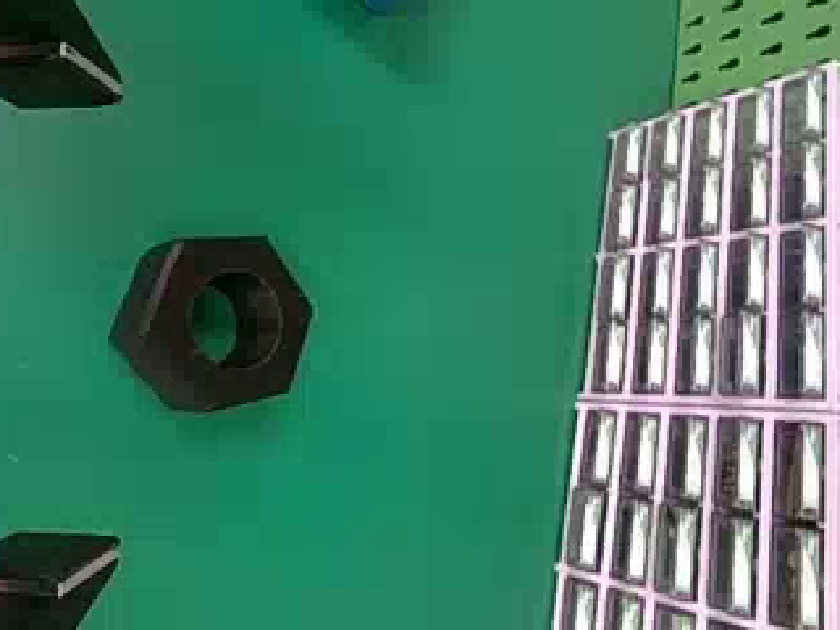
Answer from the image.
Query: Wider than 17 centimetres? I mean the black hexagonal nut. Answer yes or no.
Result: no
